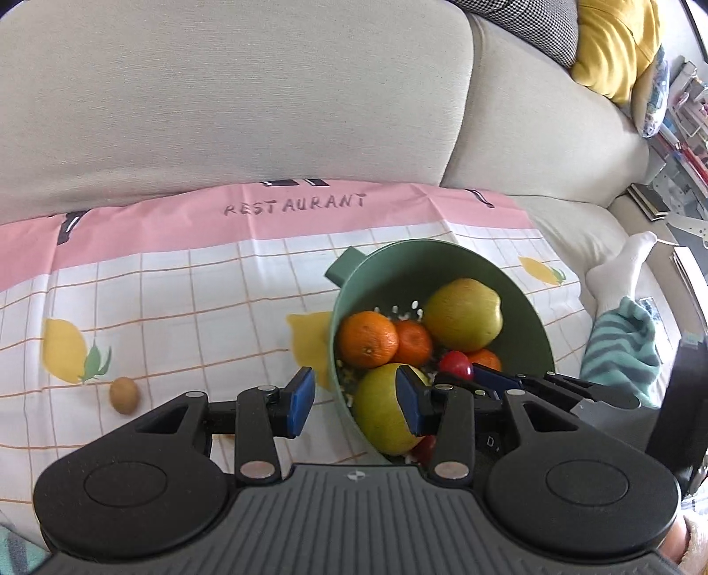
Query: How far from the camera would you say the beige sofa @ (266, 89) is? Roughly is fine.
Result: Depth: 31 cm.
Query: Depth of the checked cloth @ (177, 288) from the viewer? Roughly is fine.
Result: Close to 26 cm.
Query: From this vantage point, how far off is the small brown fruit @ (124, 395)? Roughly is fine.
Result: Depth: 19 cm.
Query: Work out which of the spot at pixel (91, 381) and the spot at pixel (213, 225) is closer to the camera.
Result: The spot at pixel (91, 381) sits closer.
